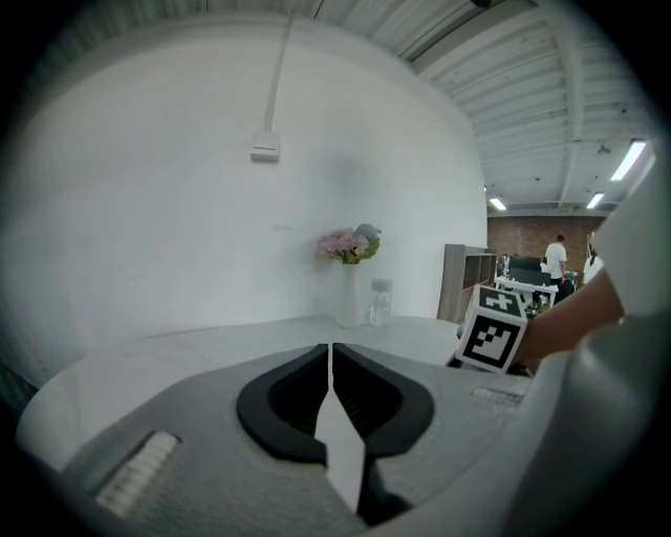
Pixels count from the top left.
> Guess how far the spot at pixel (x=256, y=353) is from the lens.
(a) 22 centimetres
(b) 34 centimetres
(b)
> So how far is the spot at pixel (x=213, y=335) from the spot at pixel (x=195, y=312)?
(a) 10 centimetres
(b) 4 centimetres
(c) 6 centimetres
(a)
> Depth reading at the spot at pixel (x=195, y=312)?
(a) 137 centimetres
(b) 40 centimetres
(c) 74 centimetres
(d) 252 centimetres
(b)
